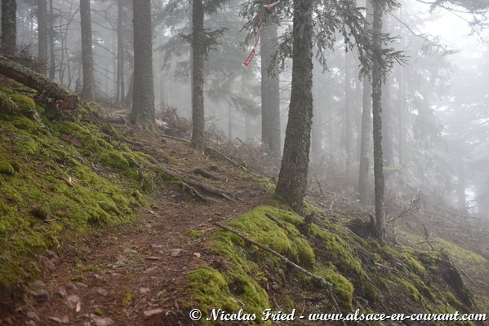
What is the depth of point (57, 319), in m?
2.38
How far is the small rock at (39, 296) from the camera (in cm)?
249.2
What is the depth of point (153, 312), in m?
2.66
